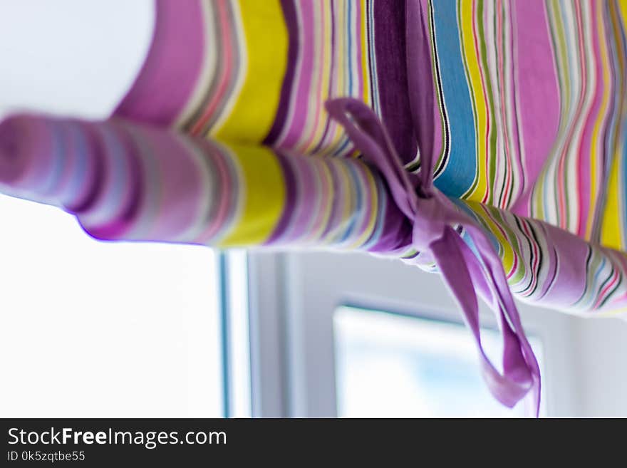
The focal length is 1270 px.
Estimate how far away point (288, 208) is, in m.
0.730
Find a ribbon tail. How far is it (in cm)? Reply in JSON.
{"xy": [506, 309], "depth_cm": 85.1}
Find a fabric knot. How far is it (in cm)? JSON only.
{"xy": [450, 252], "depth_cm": 81.9}
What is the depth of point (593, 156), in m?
1.062
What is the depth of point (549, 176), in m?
1.026
